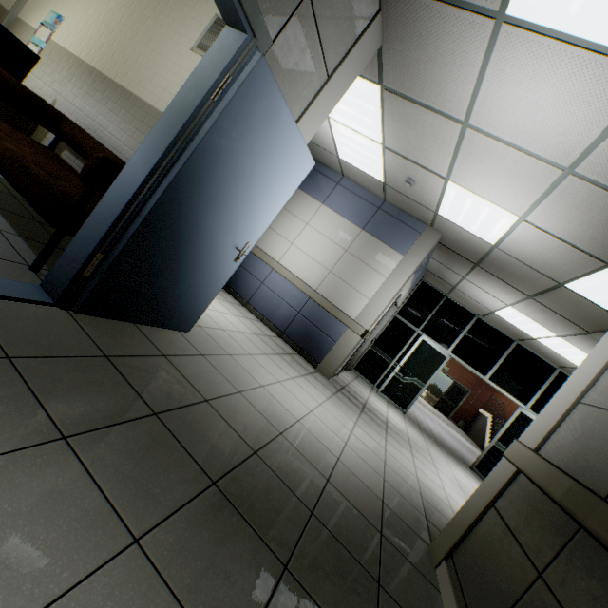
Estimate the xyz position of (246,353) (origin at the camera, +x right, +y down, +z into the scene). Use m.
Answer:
(-0.70, 0.61, 3.69)

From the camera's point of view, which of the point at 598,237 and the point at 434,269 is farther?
the point at 434,269

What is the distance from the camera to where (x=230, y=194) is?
7.64 feet

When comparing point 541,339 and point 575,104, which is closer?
point 575,104

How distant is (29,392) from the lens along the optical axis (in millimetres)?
1298

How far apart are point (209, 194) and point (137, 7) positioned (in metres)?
3.18

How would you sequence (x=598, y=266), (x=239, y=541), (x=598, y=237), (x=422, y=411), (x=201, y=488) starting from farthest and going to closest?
(x=422, y=411) → (x=598, y=266) → (x=598, y=237) → (x=201, y=488) → (x=239, y=541)

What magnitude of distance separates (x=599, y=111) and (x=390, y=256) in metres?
3.52

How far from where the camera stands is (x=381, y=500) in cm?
267

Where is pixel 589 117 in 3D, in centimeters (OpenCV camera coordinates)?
(206, -135, 219)

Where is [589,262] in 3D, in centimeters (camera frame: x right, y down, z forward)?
(329, -48, 350)

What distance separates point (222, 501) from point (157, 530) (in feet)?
1.26

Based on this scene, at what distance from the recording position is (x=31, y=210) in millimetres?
3086

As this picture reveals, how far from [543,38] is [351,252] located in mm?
3938

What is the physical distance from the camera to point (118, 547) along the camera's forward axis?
1.02 m

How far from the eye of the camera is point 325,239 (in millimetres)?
5961

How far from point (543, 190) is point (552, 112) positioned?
92cm

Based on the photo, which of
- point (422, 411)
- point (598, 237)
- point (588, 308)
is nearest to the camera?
point (598, 237)

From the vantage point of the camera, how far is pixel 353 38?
8.32 feet

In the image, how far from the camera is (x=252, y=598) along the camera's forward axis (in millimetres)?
1168

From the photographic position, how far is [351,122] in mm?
4230

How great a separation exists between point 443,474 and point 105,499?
5.44 meters

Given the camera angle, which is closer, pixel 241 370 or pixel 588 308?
pixel 241 370
